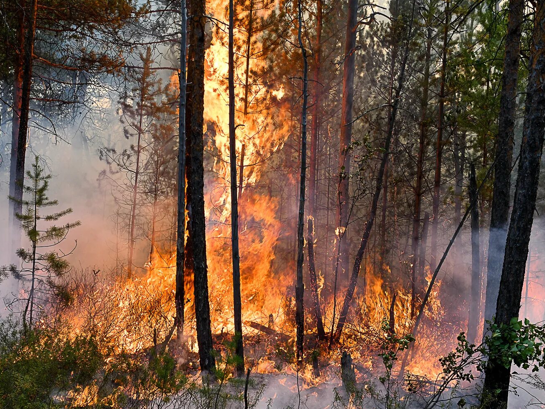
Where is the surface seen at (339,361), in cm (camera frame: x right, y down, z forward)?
(151, 358, 1008)

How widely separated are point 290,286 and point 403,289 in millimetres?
3857

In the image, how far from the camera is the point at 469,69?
1647cm

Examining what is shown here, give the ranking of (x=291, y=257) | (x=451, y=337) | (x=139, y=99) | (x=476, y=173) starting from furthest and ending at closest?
(x=139, y=99)
(x=476, y=173)
(x=291, y=257)
(x=451, y=337)

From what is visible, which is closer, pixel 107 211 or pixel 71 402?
pixel 71 402

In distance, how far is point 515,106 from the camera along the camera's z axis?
8.88 meters

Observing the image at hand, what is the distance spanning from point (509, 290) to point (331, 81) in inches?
553

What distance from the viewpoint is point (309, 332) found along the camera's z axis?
11.8m

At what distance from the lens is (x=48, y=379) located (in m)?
6.16

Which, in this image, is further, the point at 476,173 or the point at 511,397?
the point at 476,173

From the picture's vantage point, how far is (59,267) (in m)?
9.21

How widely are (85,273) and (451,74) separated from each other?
14.8 meters

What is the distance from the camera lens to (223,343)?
959 centimetres

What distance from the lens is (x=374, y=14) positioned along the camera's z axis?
390 inches

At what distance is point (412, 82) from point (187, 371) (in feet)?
52.9

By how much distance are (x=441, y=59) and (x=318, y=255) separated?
27.1ft

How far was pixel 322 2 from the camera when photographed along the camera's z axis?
16203 mm

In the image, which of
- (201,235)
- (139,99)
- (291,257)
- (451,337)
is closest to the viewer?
(201,235)

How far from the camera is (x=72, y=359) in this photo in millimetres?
6652

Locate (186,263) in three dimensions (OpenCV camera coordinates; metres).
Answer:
(-2.25, 1.55, 11.45)

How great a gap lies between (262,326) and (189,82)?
21.9ft

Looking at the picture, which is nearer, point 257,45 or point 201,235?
point 201,235

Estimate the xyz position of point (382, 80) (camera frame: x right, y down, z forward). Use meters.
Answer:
(5.10, -5.77, 21.13)
